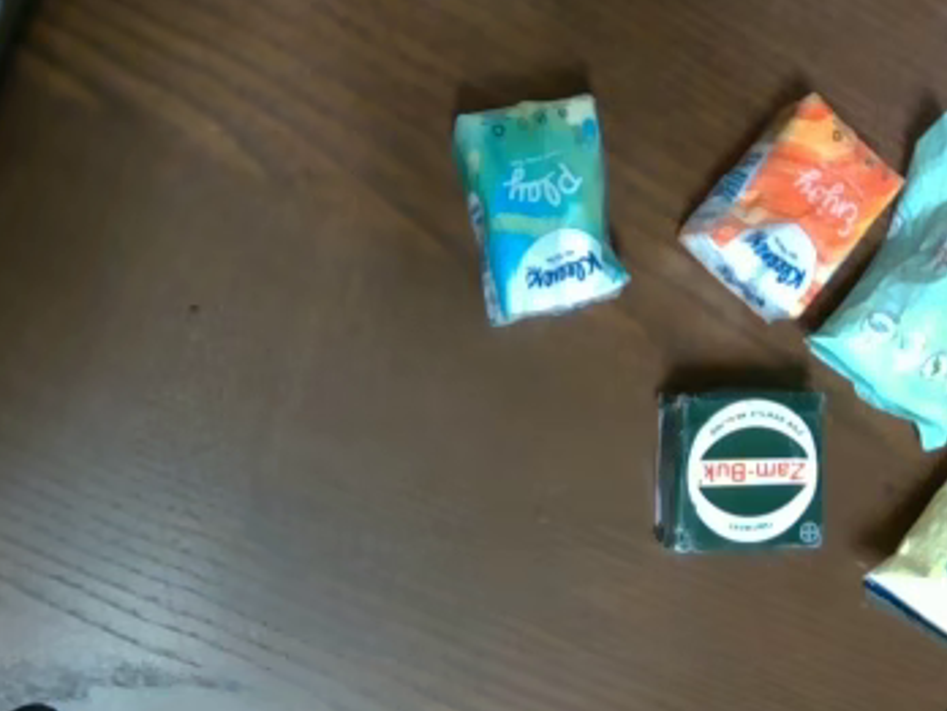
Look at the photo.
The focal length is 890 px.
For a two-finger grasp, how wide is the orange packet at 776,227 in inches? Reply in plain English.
3.0 inches, roughly.
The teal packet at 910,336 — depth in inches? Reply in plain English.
Roughly 13.4 inches.
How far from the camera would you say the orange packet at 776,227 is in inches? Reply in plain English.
13.0 inches from the camera.
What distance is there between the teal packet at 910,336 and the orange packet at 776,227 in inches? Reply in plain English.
About 2.7 inches.
